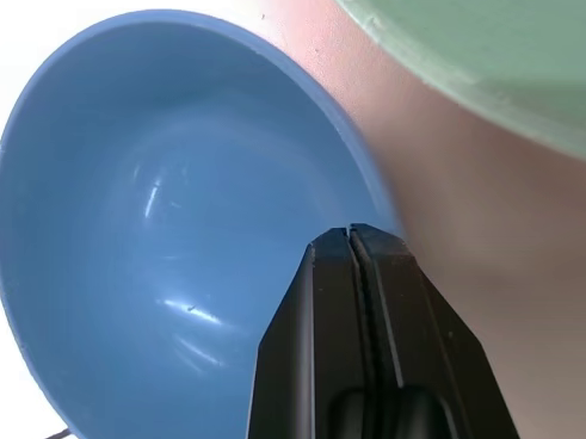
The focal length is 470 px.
Q1. Along the viewing direction, how far away is point (x=275, y=199)? Tell me briefly.
A1. 145mm, roughly.

Q2. How much farther from the camera is point (x=303, y=39) than point (x=133, y=43)? Tell me briefly.
A2. Roughly 23mm.

Q3. If I'm looking through this camera, how far away is point (x=279, y=171)? Tell me briefly.
A3. 142mm or so.

